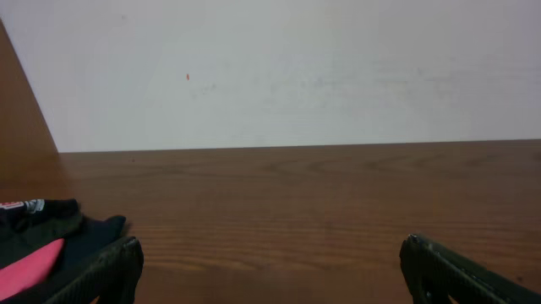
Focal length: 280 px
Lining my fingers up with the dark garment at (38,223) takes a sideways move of 33.3 centimetres to the left.
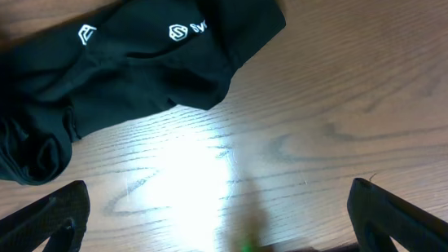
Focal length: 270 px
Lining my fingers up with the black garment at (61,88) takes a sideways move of 16.4 centimetres to the left.
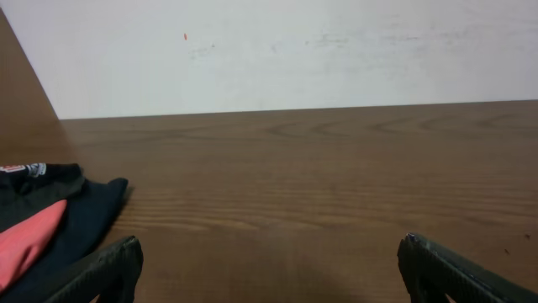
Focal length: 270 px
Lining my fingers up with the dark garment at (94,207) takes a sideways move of 21.6 centimetres to the left.
